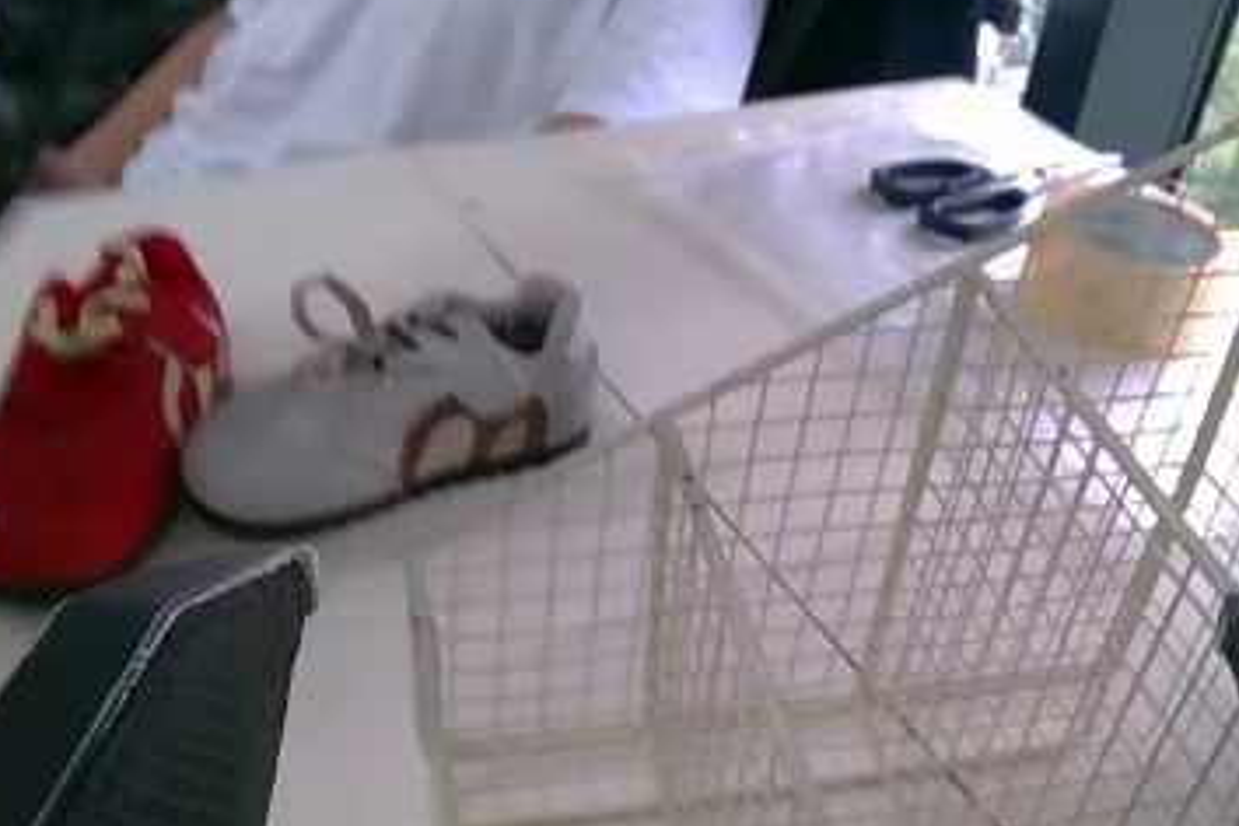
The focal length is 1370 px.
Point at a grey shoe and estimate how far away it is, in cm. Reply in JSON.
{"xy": [446, 393], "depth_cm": 49.0}
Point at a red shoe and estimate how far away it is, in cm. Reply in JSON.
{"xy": [64, 488], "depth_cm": 46.3}
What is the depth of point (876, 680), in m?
0.435
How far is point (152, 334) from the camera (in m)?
0.501
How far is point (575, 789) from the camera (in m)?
0.406
